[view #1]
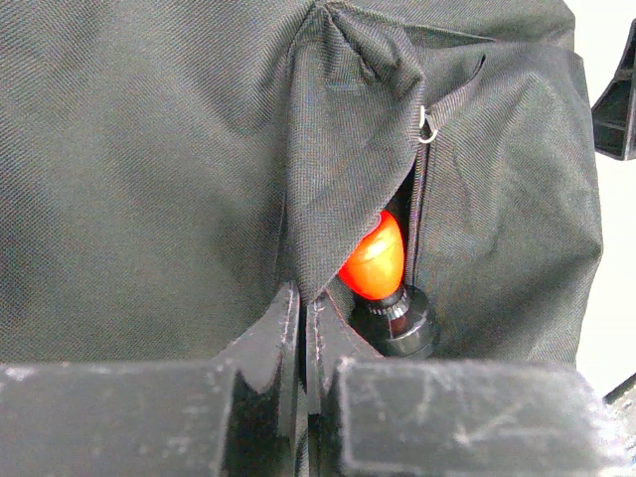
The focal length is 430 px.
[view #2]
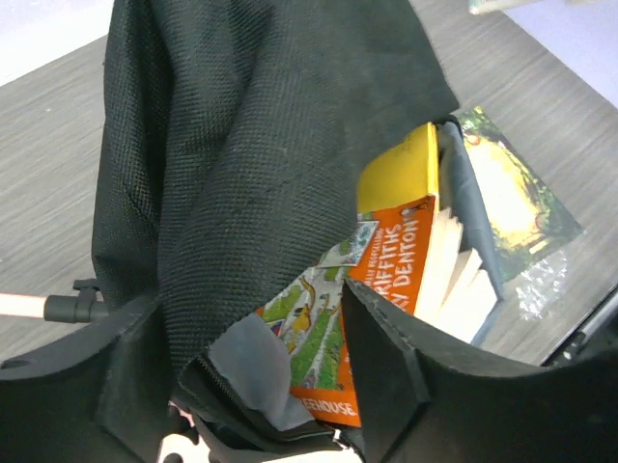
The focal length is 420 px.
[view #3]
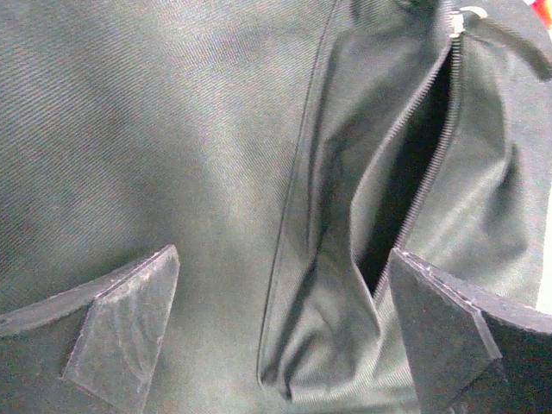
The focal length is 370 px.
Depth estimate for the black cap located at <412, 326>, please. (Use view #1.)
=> Approx. 8.3 in.
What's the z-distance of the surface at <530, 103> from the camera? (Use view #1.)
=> Approx. 8.0 in.
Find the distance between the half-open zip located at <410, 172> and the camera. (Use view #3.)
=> Approx. 7.8 in.
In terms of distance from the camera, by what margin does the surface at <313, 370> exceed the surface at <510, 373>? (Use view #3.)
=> Approx. 5.2 in.
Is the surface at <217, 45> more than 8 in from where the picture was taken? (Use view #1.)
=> Nope.
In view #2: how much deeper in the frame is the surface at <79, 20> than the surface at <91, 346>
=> Approx. 18.8 in.
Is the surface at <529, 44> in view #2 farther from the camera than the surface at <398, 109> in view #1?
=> Yep.
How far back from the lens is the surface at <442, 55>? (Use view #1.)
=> Approx. 7.5 in.
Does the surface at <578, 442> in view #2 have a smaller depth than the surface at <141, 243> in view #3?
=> Yep.
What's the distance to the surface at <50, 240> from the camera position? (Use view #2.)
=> Approx. 18.3 in.
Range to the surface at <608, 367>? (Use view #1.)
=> Approx. 16.1 in.
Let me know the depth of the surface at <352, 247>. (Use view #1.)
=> Approx. 5.3 in.
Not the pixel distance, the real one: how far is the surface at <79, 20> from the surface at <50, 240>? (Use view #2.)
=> Approx. 12.7 in.
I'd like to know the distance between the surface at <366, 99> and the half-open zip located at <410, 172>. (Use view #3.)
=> Approx. 1.8 in.
